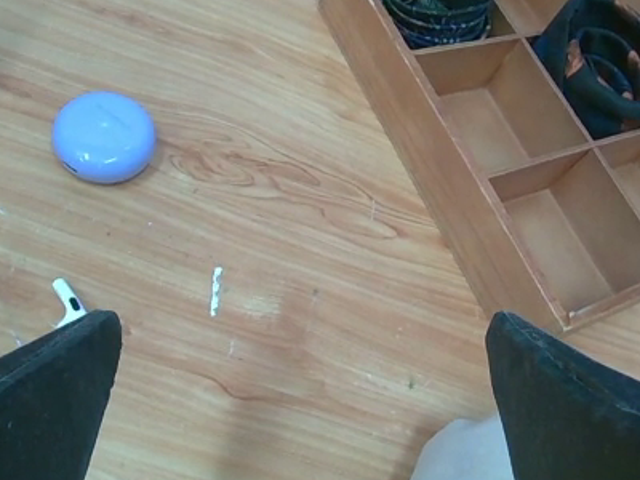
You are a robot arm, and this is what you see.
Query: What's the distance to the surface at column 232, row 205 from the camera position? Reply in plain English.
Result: The camera's distance to the surface at column 232, row 205 comes out to 33.1 centimeters.
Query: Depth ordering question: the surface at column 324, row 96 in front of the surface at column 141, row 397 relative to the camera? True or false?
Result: False.
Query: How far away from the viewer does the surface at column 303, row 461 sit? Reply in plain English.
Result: The estimated depth of the surface at column 303, row 461 from the camera is 27.9 centimeters.
